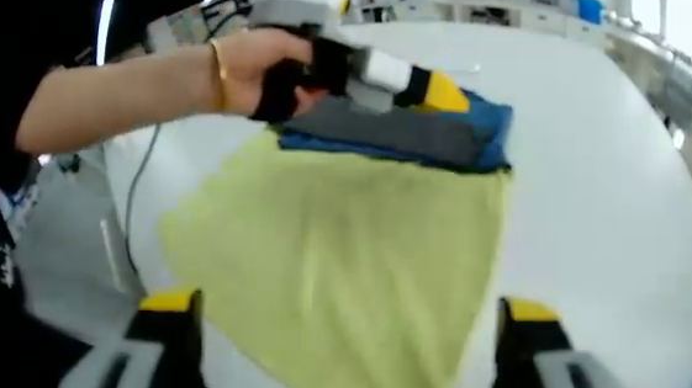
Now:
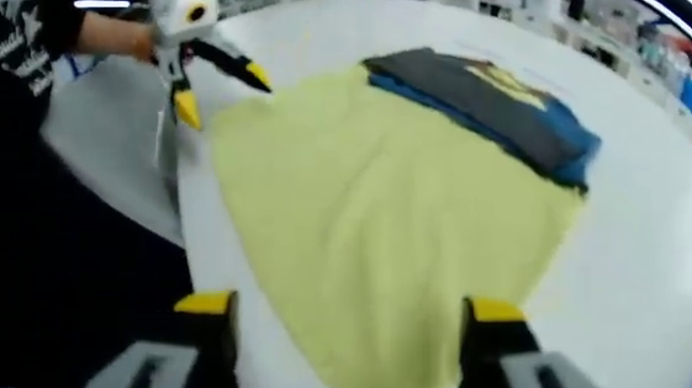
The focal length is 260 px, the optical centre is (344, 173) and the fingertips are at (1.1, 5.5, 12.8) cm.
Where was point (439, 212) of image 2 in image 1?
[382, 247]
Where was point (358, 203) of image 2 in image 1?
[311, 269]
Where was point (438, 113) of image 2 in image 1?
[350, 154]
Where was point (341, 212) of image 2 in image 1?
[301, 280]
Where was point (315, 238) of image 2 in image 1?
[287, 312]
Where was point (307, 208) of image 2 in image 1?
[271, 289]
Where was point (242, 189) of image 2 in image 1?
[210, 290]
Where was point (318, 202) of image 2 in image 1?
[278, 280]
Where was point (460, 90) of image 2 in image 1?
[365, 123]
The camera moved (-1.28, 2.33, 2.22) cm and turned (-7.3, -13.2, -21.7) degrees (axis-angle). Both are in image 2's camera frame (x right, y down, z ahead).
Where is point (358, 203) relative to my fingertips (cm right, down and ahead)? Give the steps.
Same point in image 1: (311, 269)
Lens distortion: too large to triangulate
Depth by eye: about 18.1 cm
Right of the camera = (x - centre x) * depth / focal length = (358 - 344) * 18.1 / 260 = 1.0 cm
Down from the camera = (y - centre y) * depth / focal length = (203 - 173) * 18.1 / 260 = 2.1 cm
Offset = (right, down, depth) - fingertips = (1.0, 2.1, 18.1) - (1.1, 5.5, 12.8) = (-0.1, -3.4, 5.3) cm
Between the fingers? no
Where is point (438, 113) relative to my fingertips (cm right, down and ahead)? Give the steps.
Same point in image 1: (350, 154)
Lens distortion: too large to triangulate
Depth by eye: about 25.7 cm
Right of the camera: about 10.0 cm
Down from the camera: about -6.3 cm
Offset = (right, down, depth) - fingertips = (10.0, -6.3, 25.7) - (1.1, 5.5, 12.8) = (8.9, -11.8, 12.9) cm
Between the fingers? no
